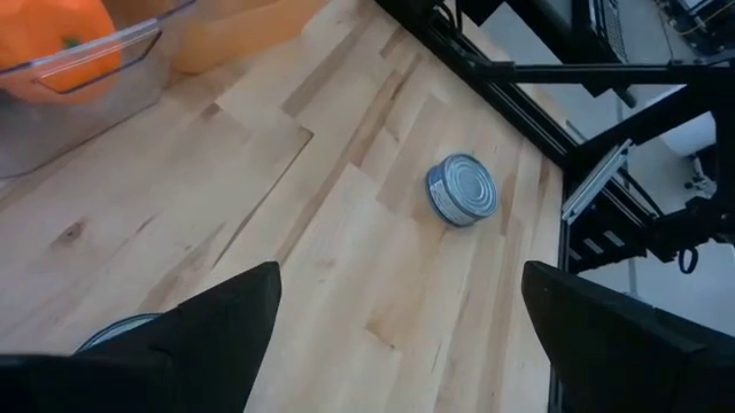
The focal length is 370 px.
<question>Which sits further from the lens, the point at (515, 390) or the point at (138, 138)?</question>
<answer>The point at (515, 390)</answer>
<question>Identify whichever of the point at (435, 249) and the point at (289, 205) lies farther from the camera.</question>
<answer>The point at (435, 249)</answer>
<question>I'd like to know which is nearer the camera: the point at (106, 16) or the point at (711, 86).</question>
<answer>The point at (106, 16)</answer>
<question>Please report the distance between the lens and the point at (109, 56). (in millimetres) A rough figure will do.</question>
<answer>203 millimeters</answer>
